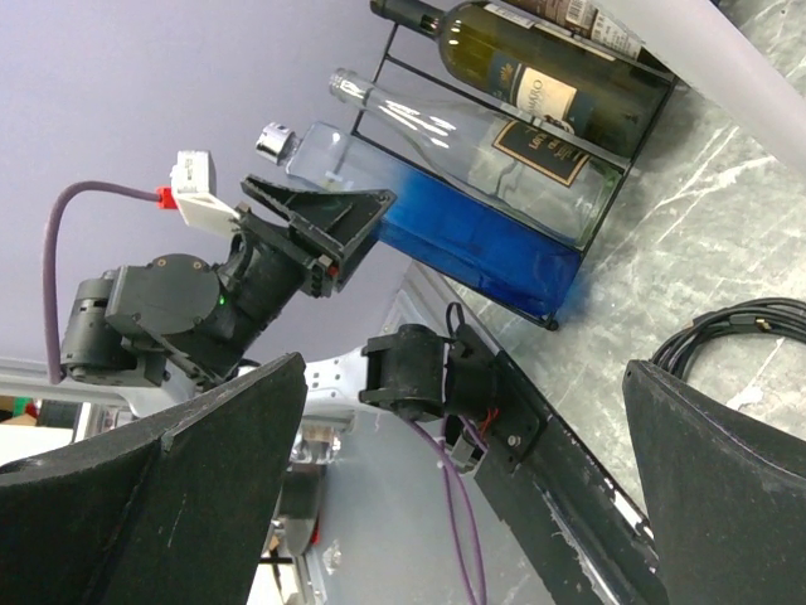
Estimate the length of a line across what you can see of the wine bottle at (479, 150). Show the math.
Actual size ~ 30.0 cm
Opposite edges: (331, 79), (602, 209)
Size in the image = sqrt((602 - 331)**2 + (209 - 79)**2) = 301 px
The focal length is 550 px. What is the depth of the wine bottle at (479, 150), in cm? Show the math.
Distance = focal length * actual size / size in the image = 550 * 30.0 / 301 = 54.8 cm
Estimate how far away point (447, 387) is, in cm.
56.0
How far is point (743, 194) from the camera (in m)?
0.428
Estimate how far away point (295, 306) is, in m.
0.805
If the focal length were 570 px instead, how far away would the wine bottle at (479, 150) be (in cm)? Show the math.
Distance = focal length * actual size / size in the image = 570 * 30.0 / 301 = 56.8 cm
